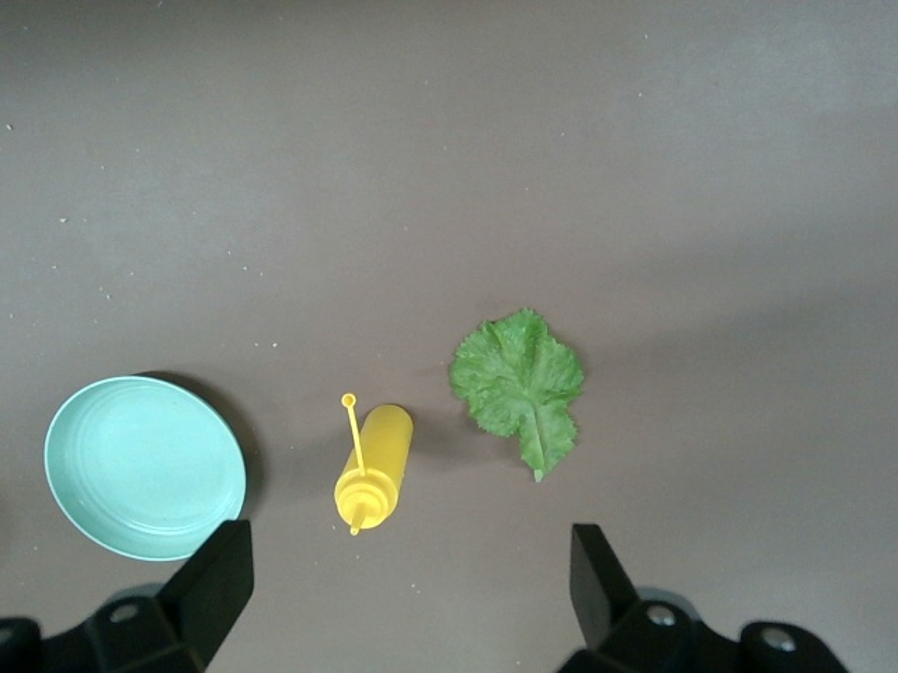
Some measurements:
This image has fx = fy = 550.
From which side of the photo should a sideways-moving cover start so that the yellow squeeze bottle at (x=366, y=491) stays visible longer than the lettuce leaf at (x=515, y=377), left or right? -> right
Which side of the yellow squeeze bottle at (x=366, y=491) is its near side to the gripper, left or right, as the camera sees it? -> right
If this photo were flipped vertically, would the lettuce leaf at (x=515, y=377) appear on the right or left side of the gripper? -> right
